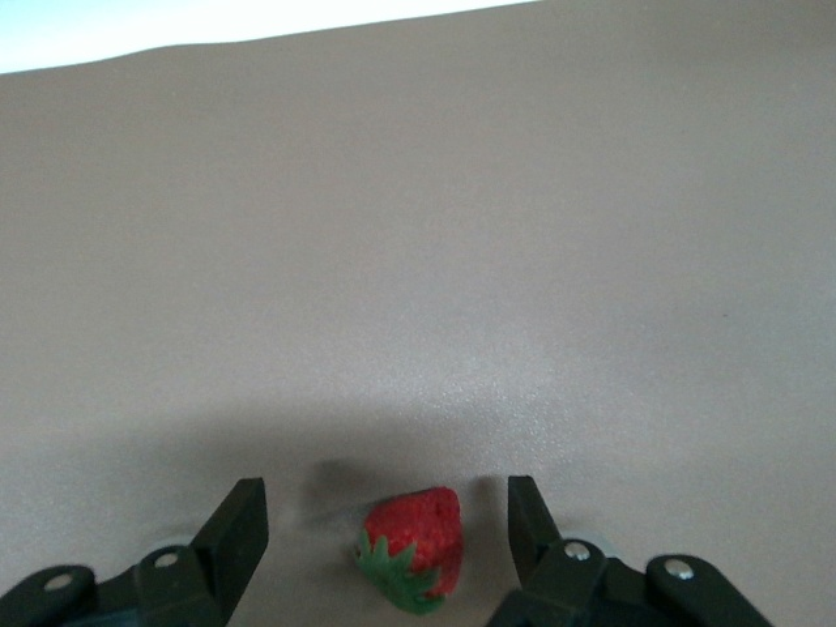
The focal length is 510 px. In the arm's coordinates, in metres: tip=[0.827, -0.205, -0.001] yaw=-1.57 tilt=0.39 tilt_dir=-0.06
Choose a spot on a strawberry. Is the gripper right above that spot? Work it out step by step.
Strawberry: pixel (410, 551)
Where the gripper would land: (388, 499)
Error right in the image ~ 0.007 m
Error up in the image ~ -0.012 m
Image right, in the arm's axes = (cos(yaw), sin(yaw)) = (cos(-1.57), sin(-1.57)) = (0.001, -1.000)
Image up, in the arm's axes = (-sin(yaw), cos(yaw)) = (1.000, 0.001)
Move = error right * image right + error up * image up = 0.007 * (0.001, -1.000) + (-0.012) * (1.000, 0.001) = (-0.012, -0.007) m
Goal = tip + move = (0.827, -0.205) + (-0.012, -0.007) = (0.815, -0.212) m
Length of the move = sqrt((-0.012)**2 + (-0.007)**2) = 0.014 m
Lined up (within 0.02 m)? 0.014 < 0.02, so yes
